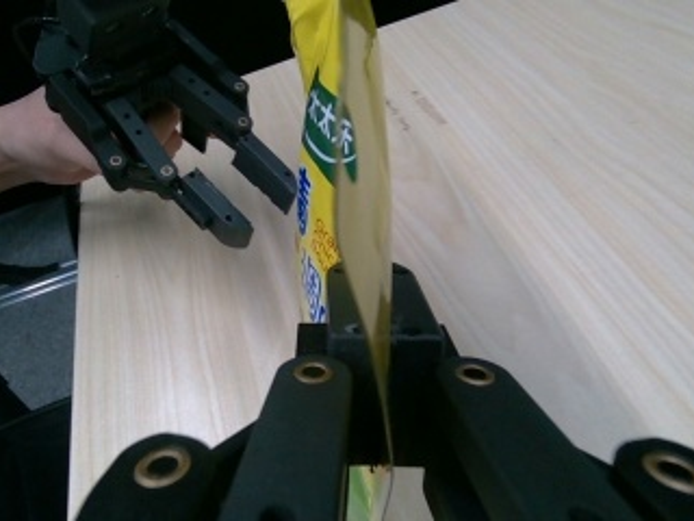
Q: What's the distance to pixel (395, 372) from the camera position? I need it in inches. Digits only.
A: 3.1
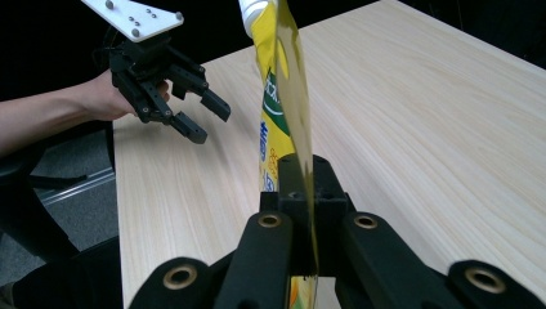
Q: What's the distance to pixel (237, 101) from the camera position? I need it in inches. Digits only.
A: 17.7
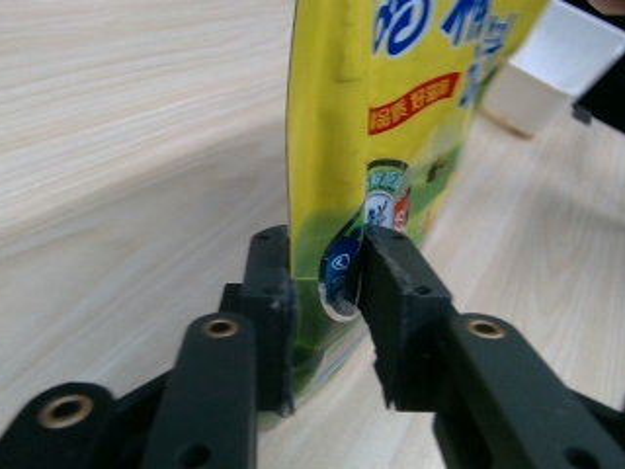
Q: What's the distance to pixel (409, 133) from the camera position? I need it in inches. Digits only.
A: 3.9
